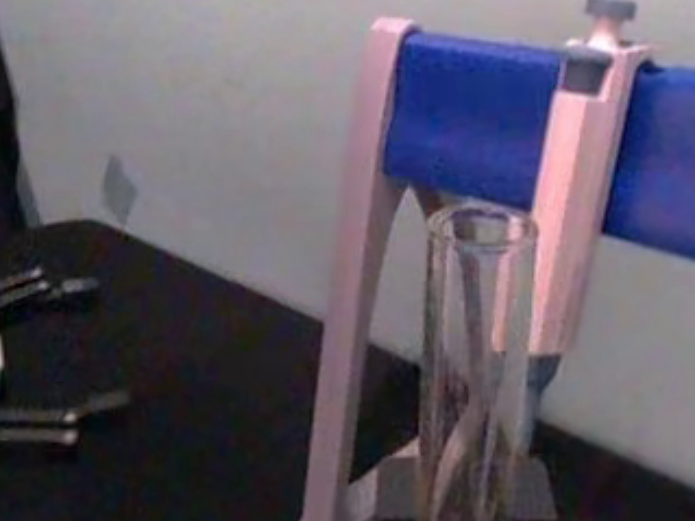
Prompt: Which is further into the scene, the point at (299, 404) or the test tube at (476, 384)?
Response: The point at (299, 404)

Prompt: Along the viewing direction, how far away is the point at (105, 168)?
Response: 35.3 inches

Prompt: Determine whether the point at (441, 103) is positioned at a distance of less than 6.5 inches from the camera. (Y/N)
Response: N

